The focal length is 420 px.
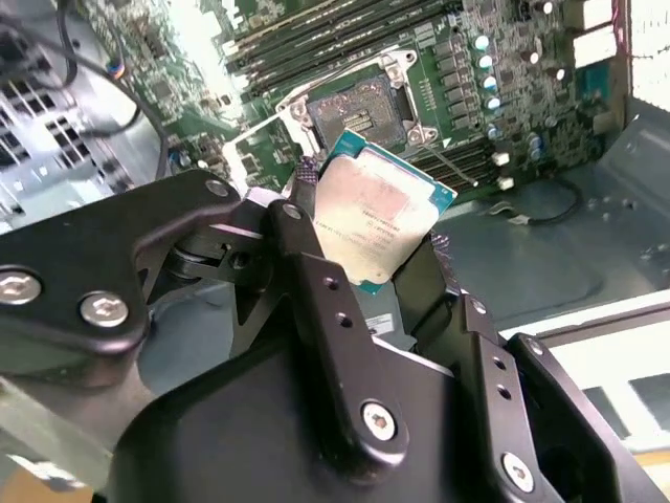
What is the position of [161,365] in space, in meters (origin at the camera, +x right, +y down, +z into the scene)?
(-0.127, 0.086, 0.306)

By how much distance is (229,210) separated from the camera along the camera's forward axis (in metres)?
0.102

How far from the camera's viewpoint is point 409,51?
271mm

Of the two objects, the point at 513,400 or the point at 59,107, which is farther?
the point at 59,107

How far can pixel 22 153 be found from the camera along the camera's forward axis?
0.879 ft

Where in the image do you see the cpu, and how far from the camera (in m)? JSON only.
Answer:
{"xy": [376, 222], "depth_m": 0.144}

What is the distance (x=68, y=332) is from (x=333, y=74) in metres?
0.262

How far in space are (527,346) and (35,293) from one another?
0.357ft

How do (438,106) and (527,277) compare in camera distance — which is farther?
(438,106)

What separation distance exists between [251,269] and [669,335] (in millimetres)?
209

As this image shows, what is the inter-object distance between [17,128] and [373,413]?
316mm

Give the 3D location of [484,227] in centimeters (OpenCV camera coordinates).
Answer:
(11.0, -1.6, 30.2)

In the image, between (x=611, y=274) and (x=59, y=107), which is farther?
(x=59, y=107)

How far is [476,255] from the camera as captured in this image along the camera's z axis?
0.918 ft

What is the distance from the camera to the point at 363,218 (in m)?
0.143

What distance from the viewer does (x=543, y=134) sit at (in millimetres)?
299

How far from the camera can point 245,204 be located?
11.3cm

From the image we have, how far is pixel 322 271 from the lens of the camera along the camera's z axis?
0.291 feet
